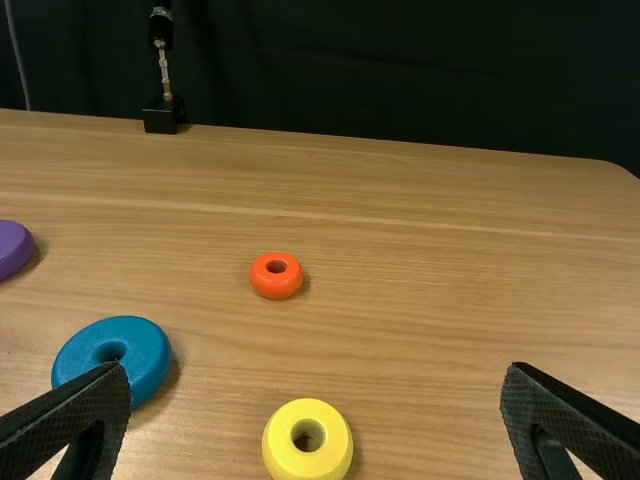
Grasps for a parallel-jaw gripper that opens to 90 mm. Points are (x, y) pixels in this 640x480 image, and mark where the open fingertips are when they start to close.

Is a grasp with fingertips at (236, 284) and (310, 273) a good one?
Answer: Yes

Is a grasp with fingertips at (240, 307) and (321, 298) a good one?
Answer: No

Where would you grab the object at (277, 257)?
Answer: [[237, 281], [314, 283]]

